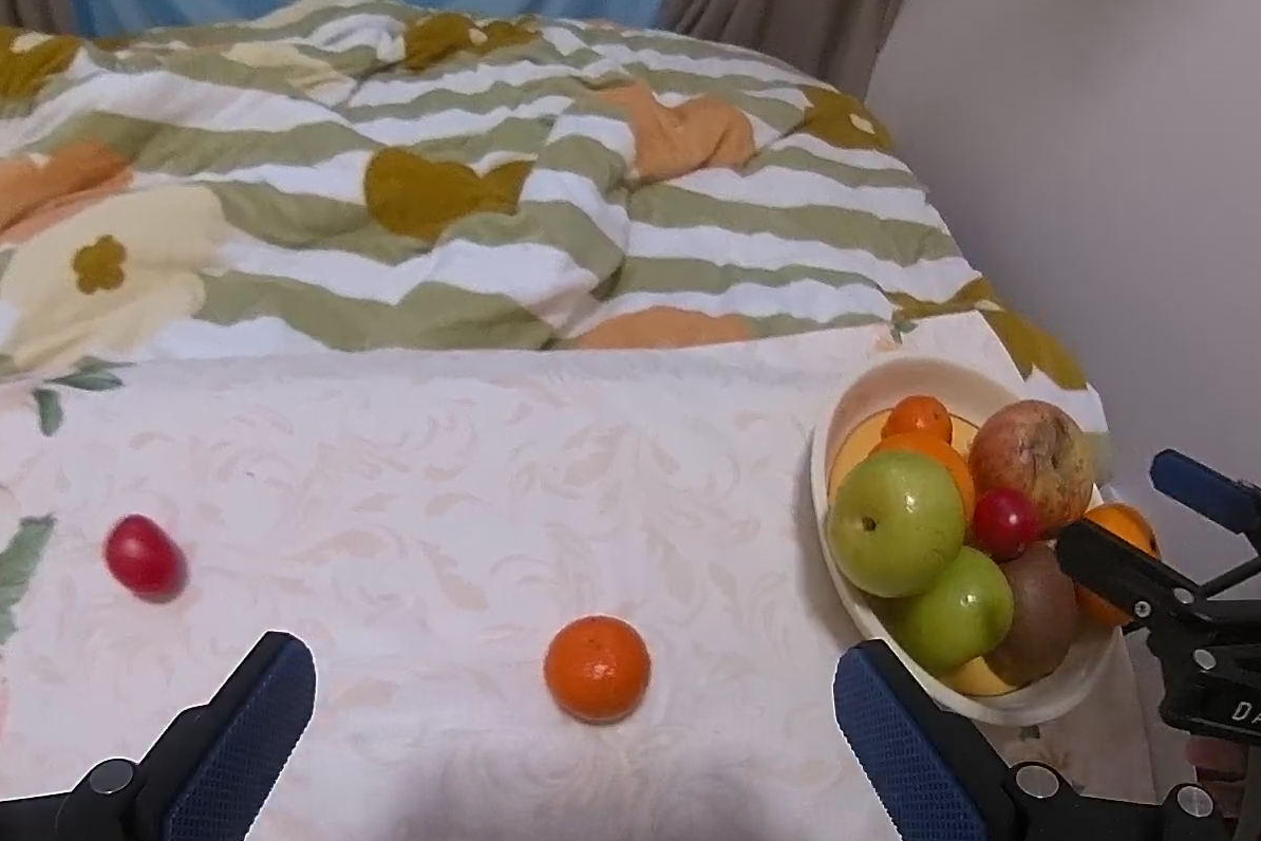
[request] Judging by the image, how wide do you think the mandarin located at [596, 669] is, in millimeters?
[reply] 37
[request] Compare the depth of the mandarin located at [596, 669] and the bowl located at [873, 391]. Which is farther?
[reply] bowl
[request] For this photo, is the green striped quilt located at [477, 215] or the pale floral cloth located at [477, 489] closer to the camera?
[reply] pale floral cloth
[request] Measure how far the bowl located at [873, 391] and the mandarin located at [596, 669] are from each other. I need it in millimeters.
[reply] 203
